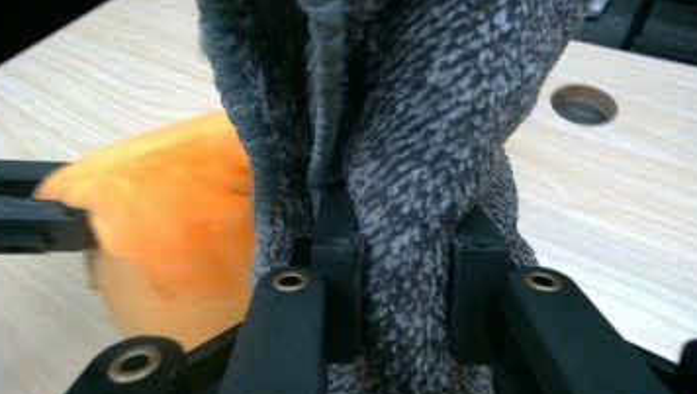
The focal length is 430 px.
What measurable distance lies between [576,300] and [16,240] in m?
0.172

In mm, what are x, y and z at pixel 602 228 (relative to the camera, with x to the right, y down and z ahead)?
(163, 20, 269)

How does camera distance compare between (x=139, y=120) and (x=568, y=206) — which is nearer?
(x=568, y=206)

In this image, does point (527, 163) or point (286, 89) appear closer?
point (286, 89)

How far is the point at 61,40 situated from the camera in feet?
1.561

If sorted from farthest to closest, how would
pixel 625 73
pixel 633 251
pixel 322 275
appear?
pixel 625 73, pixel 633 251, pixel 322 275

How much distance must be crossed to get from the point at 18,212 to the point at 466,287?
15.0cm

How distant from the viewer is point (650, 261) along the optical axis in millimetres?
252

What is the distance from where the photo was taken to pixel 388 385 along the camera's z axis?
2.99 inches

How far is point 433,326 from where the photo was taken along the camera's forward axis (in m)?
0.075

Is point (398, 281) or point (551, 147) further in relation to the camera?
point (551, 147)

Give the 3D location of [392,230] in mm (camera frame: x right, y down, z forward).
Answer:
(8, 6, 75)

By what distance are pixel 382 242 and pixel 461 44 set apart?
0.036m

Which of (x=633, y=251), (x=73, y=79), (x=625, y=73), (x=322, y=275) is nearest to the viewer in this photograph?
(x=322, y=275)

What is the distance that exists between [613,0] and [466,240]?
5.914ft

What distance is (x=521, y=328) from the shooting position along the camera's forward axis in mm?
64

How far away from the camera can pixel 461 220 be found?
0.080 m

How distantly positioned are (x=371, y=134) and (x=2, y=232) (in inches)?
5.51

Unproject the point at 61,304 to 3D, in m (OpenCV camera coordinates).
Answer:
(-0.184, 0.069, 0.276)

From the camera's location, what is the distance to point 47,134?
37.9 cm

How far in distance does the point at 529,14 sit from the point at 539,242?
22.7 cm

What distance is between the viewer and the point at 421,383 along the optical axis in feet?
0.247

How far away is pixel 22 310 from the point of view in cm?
27.7
